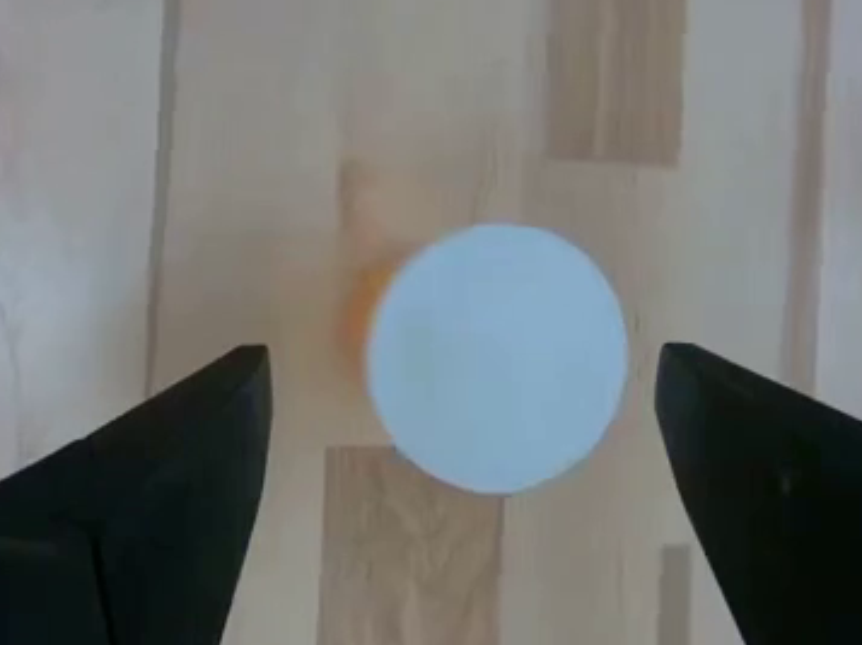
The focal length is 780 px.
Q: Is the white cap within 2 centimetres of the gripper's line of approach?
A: Yes.
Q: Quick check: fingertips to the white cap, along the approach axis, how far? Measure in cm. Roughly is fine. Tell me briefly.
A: The white cap: 2 centimetres.
